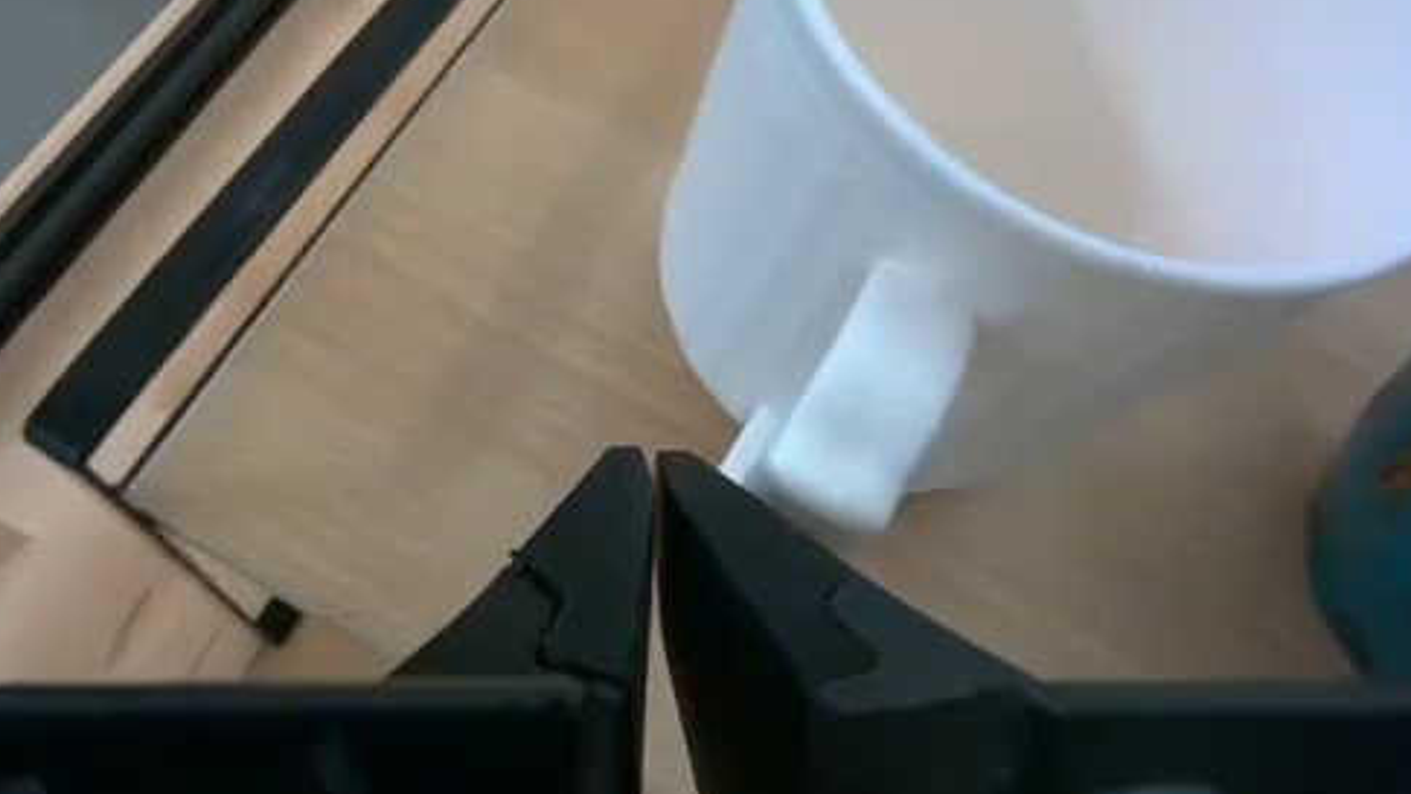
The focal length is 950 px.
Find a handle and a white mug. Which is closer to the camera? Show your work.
Handle: at (827, 455), depth ≈ 9.9 cm
White mug: at (1092, 120), depth ≈ 13.9 cm
Compare the depths: 9.9 < 13.9
Closer to the camera: handle
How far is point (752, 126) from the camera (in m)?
0.110
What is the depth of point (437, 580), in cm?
15.7
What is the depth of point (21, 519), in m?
0.295
